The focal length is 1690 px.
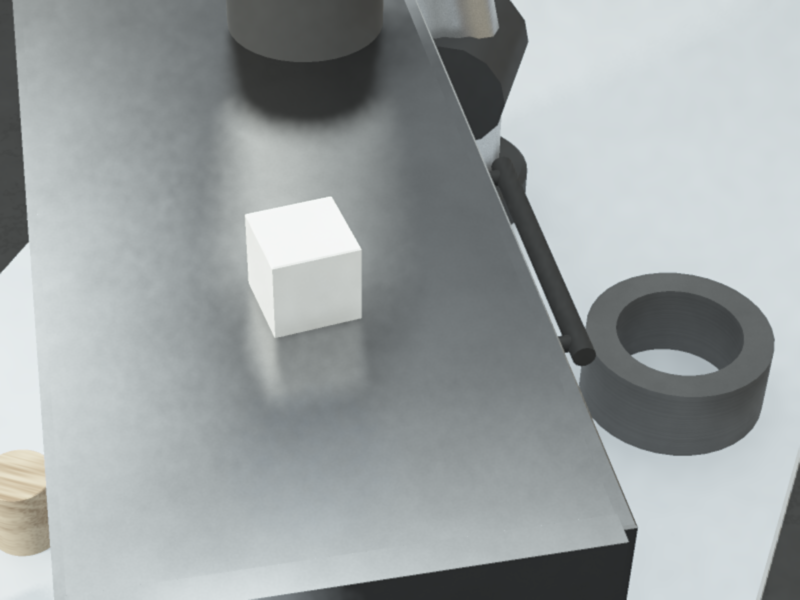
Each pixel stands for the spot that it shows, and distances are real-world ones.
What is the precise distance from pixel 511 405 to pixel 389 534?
7.7cm

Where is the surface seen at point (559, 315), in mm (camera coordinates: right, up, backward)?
(72, -7, -768)

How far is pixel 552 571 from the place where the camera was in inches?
22.53

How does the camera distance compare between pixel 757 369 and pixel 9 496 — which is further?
pixel 757 369

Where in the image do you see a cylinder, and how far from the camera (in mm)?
(23,503), 903 mm

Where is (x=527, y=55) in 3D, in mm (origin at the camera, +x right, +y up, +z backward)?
(100, 192, -1329)

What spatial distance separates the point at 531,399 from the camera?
62.3 centimetres

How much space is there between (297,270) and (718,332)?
47.4 cm

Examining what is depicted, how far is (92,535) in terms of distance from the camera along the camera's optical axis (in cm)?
57.0

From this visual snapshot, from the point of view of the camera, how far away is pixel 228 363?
636mm

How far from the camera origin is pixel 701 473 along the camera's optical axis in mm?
986

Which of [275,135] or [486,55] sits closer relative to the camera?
[275,135]

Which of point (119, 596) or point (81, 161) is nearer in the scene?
point (119, 596)

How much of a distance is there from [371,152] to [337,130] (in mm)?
23

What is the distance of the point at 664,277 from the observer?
1.047 m

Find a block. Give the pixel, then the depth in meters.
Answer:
[304, 266], 0.629 meters

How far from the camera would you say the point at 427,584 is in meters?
0.563

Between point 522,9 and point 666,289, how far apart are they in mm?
419

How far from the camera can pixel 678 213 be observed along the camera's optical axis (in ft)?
3.859
